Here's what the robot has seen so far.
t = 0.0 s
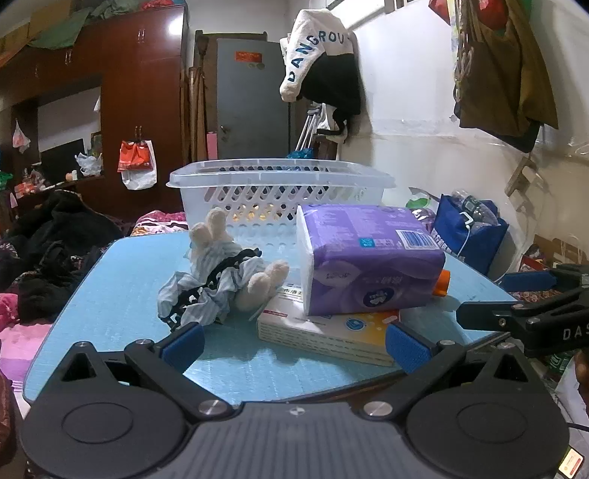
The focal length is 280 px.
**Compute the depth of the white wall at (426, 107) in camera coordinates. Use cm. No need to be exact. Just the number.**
97

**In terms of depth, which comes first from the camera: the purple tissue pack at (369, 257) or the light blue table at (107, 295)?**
purple tissue pack

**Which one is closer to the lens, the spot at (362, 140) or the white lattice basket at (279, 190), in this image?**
white lattice basket at (279, 190)

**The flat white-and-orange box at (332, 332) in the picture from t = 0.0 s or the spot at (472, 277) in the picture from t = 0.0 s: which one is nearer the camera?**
flat white-and-orange box at (332, 332) in the picture from t = 0.0 s

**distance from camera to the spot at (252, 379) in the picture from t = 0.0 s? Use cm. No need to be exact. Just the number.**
19

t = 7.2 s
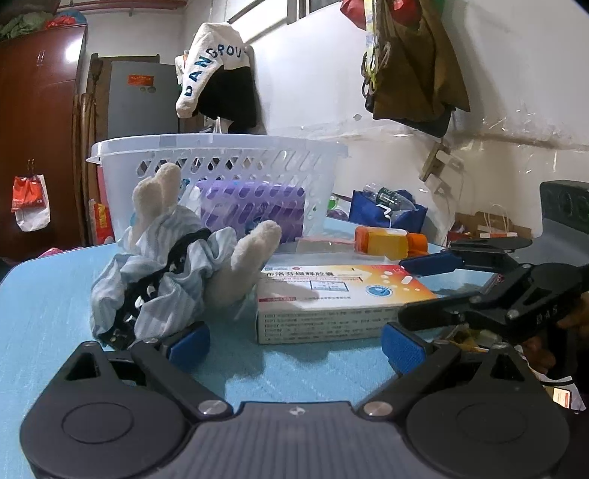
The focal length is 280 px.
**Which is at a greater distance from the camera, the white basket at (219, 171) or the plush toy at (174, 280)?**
white basket

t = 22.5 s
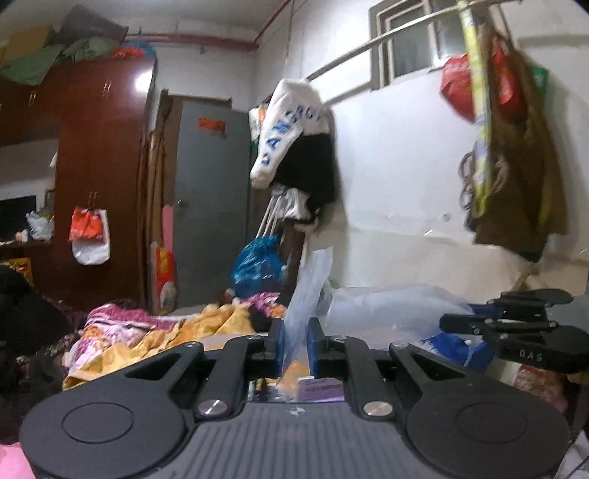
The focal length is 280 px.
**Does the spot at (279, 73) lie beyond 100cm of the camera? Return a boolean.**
true

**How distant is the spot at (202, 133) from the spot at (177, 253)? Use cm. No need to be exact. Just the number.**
117

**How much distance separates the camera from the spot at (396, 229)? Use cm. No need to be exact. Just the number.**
111

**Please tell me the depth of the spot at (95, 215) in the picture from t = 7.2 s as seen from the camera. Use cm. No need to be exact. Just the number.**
200

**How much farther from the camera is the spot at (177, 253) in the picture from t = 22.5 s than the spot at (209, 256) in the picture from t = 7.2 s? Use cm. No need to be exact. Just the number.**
231

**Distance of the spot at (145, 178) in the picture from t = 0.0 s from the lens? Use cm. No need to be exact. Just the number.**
216

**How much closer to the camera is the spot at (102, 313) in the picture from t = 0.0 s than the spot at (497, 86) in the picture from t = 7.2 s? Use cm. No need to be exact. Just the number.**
32

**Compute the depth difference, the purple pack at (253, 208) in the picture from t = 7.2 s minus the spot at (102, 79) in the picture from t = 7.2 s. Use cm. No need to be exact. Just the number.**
-163

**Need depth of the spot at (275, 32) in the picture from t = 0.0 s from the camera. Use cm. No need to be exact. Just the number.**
250

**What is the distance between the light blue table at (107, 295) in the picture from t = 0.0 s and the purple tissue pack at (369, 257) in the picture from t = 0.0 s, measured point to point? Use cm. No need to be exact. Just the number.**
30

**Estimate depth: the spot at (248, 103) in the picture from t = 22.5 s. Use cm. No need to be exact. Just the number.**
280

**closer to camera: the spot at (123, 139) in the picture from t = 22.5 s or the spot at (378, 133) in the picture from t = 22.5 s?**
spot at (378, 133) in the picture from t = 22.5 s

